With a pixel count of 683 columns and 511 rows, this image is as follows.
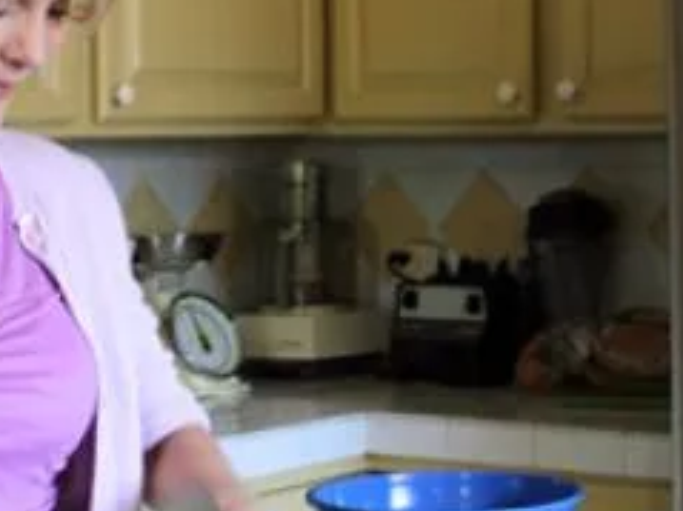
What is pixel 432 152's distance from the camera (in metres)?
4.13

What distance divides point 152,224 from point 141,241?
12cm

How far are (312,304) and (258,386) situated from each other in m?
0.30

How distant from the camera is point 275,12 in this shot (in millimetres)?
3789

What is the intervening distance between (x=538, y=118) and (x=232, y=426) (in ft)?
2.44

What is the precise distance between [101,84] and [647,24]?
86cm

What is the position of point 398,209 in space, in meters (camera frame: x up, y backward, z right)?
(0.08, -4.19, 0.11)

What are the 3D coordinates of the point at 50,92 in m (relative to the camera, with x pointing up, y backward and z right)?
(0.25, -3.42, -0.44)

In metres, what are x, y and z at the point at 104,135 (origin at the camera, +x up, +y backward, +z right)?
(0.19, -3.55, -0.37)

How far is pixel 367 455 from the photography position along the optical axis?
3.58 metres

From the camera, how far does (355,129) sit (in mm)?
3889

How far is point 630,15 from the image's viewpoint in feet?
11.6

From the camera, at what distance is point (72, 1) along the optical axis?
5.73ft

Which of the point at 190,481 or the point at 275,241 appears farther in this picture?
the point at 275,241

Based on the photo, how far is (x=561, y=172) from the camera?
398 cm

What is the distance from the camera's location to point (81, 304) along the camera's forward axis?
71.1 inches

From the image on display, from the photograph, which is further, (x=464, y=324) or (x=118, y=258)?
(x=464, y=324)

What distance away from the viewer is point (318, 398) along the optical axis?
12.2ft

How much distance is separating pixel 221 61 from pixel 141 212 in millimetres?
407

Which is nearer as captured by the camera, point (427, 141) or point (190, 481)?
point (190, 481)

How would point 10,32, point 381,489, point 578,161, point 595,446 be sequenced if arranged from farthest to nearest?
1. point 578,161
2. point 595,446
3. point 381,489
4. point 10,32

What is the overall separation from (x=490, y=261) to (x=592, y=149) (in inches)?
11.5

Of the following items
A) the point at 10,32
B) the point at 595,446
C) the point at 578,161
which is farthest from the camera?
the point at 578,161
